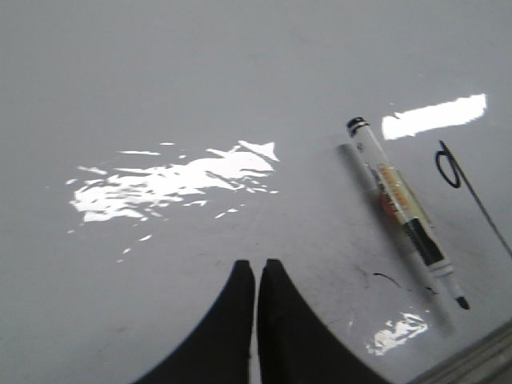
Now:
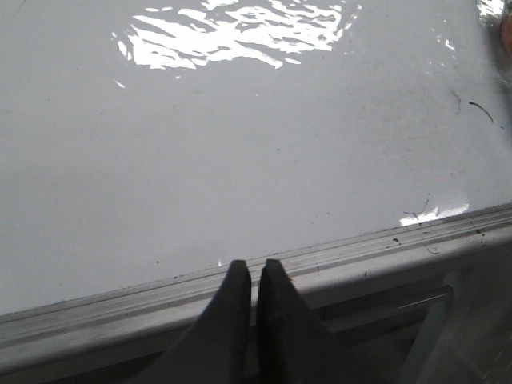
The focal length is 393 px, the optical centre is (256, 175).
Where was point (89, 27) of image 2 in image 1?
[6, 292]
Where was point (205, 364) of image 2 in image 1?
on the gripper
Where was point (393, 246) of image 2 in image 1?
out of view
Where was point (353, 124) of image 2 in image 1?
hidden
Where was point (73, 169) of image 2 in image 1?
out of view
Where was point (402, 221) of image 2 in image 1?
out of view
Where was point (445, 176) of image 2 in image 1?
[367, 353]
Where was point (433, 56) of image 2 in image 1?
[329, 240]
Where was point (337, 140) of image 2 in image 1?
hidden
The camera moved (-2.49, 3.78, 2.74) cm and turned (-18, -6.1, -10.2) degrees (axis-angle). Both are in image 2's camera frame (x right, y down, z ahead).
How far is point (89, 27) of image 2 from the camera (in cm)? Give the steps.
Same point in image 1: (6, 292)
Lens distortion: small
With the camera's turn undone = (6, 292) rotated by (18, 6.1, 10.2) degrees = (62, 124)
Shift in y = 124 - 27 = 97 px
Pixels from centre = 124 - 175 = -51 px
Depth = (focal length · move down - pixels from centre · move ahead) / shift = (393 · 3.78 - (-51) · 2.74) / 97 = (1485.54 - (-139.74)) / 97 = 1625.28 / 97 = 16.8 cm
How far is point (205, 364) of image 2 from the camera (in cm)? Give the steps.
Same point in image 1: it moves with the camera, so can't triangulate
Depth by eye ≈ 6.6 cm
